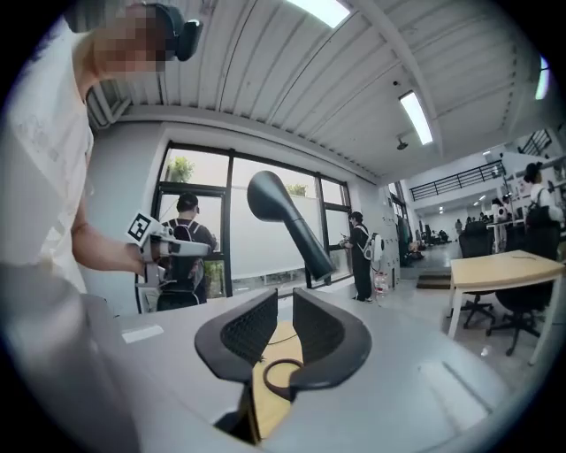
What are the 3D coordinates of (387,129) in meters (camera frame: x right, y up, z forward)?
(1.715, 1.575, 1.615)

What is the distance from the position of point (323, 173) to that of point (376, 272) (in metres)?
2.223

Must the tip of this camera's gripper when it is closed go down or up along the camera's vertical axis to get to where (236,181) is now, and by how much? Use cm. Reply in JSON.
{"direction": "up", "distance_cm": 66.9}

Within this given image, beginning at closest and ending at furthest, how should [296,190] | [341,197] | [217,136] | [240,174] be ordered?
1. [217,136]
2. [240,174]
3. [296,190]
4. [341,197]

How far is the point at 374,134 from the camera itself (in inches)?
70.81

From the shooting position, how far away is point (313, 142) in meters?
2.122

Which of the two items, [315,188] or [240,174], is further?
[315,188]

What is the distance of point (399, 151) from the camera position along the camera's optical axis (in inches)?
83.00

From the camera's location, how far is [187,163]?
59.50 inches

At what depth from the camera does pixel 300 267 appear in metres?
2.110

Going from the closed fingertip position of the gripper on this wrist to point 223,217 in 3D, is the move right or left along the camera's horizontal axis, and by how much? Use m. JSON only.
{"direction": "left", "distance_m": 0.784}

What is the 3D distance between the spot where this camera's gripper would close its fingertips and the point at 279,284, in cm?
199.8

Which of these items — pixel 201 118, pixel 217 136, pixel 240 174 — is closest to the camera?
pixel 201 118

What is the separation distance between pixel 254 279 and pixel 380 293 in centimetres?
225.5

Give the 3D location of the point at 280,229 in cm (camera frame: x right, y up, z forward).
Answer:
(-6.9, -9.2, 206.1)

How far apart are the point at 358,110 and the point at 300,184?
154.6 centimetres

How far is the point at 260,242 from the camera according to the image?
1.869 metres

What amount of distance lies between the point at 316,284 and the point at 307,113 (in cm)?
270.6

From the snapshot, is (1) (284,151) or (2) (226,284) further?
(1) (284,151)

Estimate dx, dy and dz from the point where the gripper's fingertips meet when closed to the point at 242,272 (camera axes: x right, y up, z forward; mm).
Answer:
(-561, -607, 1571)

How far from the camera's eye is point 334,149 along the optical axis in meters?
2.320

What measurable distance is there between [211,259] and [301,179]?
2031mm

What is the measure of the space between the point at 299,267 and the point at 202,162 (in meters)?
2.181

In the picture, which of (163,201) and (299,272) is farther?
(299,272)

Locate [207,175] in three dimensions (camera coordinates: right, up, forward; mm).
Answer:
(-1080, 668, 1637)

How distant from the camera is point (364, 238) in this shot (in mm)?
1928

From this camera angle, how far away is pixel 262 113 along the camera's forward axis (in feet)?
4.955
